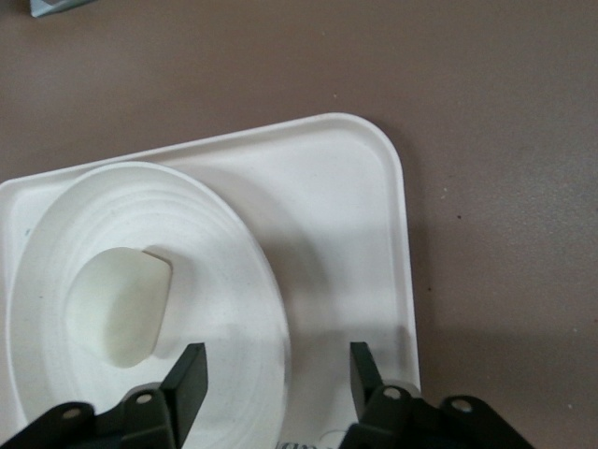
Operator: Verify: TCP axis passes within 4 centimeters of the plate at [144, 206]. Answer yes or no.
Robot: no
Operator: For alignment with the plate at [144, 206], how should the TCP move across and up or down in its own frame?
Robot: 8.7 centimeters to the left; 6.4 centimeters up
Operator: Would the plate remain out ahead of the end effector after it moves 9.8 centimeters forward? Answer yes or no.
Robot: no
